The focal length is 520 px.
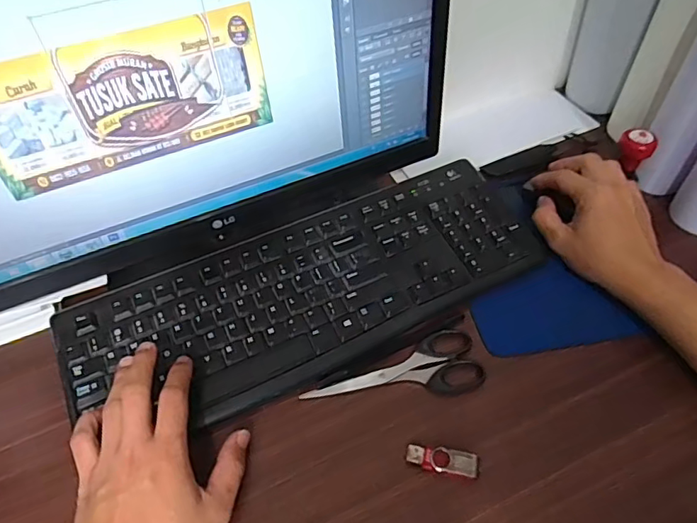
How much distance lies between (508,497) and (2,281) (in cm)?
41.3

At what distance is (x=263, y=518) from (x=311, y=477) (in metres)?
0.044

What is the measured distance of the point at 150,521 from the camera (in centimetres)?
33.2

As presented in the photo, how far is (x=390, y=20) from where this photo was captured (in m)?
0.394

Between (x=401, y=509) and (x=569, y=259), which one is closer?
(x=401, y=509)

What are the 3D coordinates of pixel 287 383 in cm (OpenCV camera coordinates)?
(-5.1, 10.3, 43.4)

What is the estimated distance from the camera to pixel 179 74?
351mm

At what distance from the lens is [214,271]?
0.482 metres

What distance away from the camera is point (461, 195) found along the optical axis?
53.9cm

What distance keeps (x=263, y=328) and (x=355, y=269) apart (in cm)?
10.1

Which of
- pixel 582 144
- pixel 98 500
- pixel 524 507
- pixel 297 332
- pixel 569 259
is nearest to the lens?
pixel 98 500

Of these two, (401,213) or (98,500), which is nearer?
(98,500)

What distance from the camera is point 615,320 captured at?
0.465 metres

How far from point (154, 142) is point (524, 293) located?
34.2 centimetres

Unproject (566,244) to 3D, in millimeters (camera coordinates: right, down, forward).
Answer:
(207, -17, 490)

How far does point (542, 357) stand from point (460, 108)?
0.408m

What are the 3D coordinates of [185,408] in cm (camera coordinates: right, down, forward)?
(-11.9, 10.7, 37.5)

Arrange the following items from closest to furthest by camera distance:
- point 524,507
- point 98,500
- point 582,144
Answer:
point 98,500
point 524,507
point 582,144

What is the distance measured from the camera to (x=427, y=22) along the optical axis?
40.8 centimetres

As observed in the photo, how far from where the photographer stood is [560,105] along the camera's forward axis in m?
0.688

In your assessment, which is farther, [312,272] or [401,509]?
[312,272]

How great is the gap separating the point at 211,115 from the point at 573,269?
0.354 meters

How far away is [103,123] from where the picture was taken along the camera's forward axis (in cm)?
35.1
